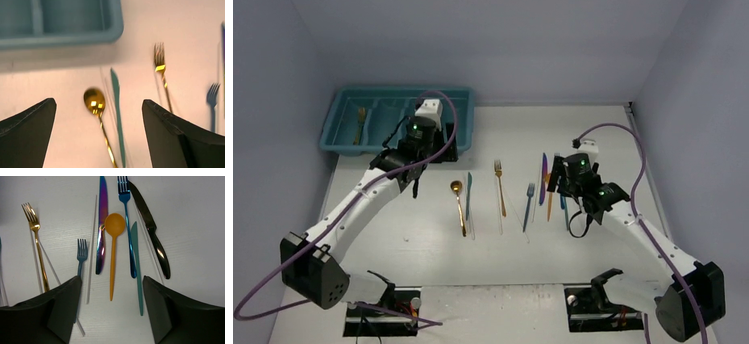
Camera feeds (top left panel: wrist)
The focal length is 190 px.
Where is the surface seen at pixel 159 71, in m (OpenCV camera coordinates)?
(0.096, -0.026, 0.393)

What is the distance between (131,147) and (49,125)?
26.1 cm

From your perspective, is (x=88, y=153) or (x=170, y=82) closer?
(x=88, y=153)

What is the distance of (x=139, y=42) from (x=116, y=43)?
4.9cm

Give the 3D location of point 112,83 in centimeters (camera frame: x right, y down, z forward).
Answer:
(0.0, -0.1, 37.3)

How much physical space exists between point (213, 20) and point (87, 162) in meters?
0.41

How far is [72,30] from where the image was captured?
13.90 inches

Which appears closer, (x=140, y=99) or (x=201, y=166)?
(x=201, y=166)

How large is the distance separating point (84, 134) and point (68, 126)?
34mm

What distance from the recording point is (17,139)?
3.37 inches

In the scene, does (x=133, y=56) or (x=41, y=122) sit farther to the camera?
(x=133, y=56)

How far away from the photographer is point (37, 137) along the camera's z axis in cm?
11.3

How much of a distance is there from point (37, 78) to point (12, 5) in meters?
0.14

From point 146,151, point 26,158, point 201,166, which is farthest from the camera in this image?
point 146,151

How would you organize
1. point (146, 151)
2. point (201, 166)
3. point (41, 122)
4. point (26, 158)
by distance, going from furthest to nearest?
point (146, 151) > point (41, 122) > point (26, 158) > point (201, 166)

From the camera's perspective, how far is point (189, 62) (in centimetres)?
40.9

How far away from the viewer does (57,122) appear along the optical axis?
34.6cm

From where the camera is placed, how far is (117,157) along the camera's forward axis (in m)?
0.36

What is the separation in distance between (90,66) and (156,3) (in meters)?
0.20

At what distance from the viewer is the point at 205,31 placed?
1.392ft

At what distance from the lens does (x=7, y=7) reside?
321 millimetres

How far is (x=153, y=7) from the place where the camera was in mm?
407

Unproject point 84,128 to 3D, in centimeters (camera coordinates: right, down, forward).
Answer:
(-5.3, 8.3, 35.4)
